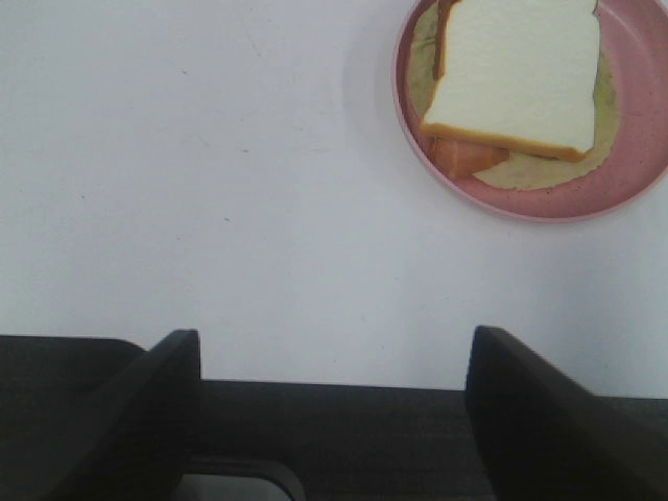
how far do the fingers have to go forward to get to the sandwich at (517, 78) 25.1 cm
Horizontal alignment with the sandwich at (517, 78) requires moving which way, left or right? Right
